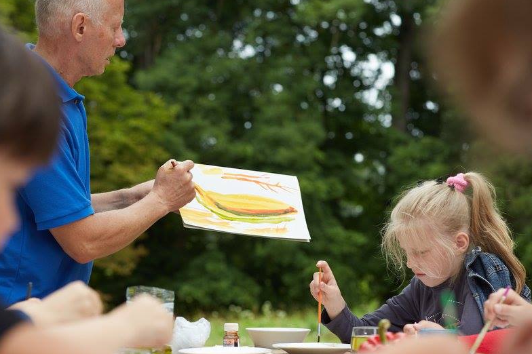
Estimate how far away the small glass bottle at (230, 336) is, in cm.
323.8
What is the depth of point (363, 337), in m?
2.375
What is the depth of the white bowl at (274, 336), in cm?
342.0
